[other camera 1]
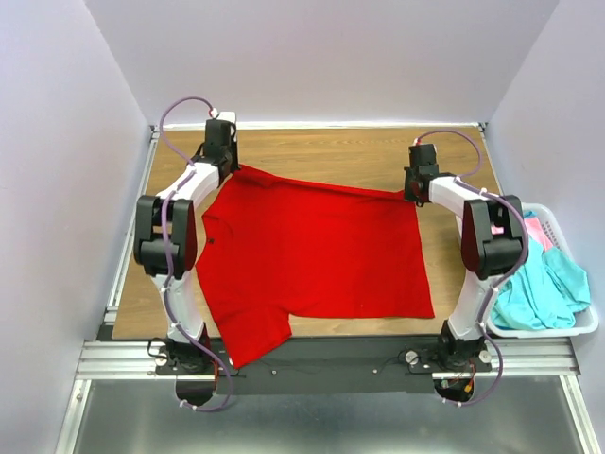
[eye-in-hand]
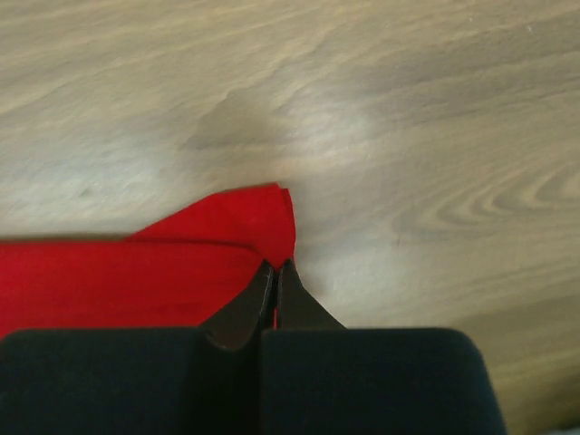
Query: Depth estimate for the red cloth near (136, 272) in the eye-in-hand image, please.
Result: 156 mm
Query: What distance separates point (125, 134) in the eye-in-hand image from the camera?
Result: 148 mm
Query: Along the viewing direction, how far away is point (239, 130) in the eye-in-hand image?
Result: 152 mm
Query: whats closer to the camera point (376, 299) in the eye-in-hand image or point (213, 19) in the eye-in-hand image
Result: Point (213, 19) in the eye-in-hand image
